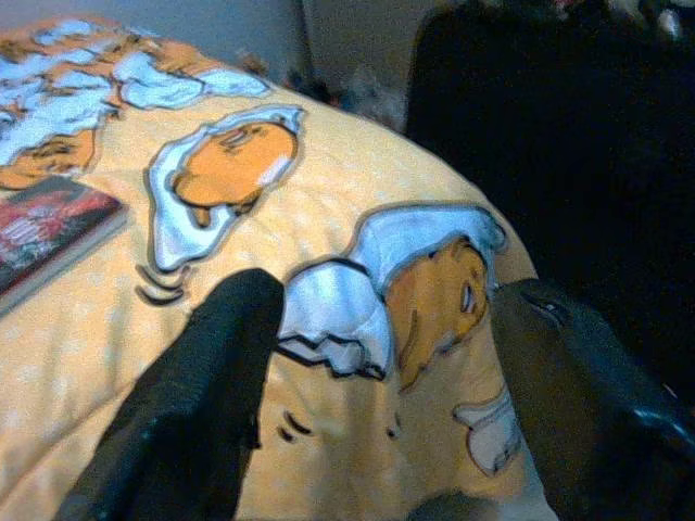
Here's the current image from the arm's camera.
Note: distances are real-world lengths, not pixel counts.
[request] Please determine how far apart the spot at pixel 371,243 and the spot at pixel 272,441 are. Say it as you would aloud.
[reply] Eighteen centimetres
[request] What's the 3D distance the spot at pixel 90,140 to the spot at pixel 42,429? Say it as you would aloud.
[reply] Thirty-six centimetres
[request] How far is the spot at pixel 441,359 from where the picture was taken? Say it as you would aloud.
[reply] Forty-five centimetres
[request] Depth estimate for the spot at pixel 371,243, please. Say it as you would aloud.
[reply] Thirty-eight centimetres
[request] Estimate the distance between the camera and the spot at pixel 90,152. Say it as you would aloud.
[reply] Forty-nine centimetres
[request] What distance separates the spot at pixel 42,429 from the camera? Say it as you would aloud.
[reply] Twenty-seven centimetres
